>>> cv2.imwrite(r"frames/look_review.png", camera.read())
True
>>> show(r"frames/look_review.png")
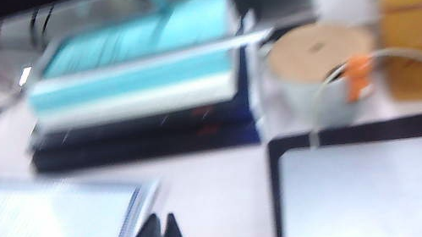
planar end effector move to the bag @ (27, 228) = left: 18.5 cm, down: 28.8 cm
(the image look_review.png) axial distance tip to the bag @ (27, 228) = 20.4 cm
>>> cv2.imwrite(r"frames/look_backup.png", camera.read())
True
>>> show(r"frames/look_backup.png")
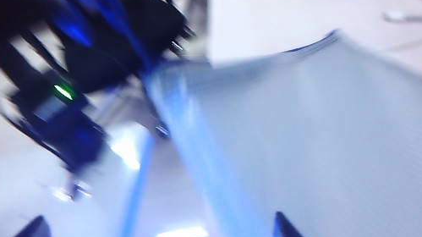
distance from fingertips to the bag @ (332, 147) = 34.0 cm
